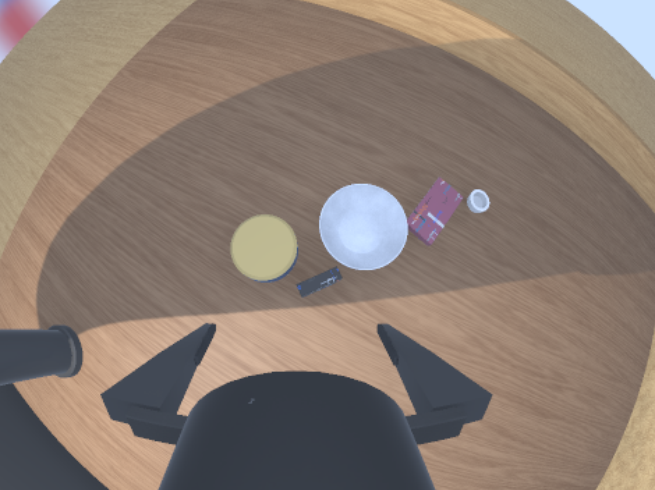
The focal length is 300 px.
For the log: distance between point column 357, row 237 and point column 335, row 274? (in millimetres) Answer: 70 mm
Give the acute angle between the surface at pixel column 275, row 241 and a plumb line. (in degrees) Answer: 90 deg
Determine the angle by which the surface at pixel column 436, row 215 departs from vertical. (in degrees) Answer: 90 deg
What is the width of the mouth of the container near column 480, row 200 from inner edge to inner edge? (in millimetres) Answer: 26 mm
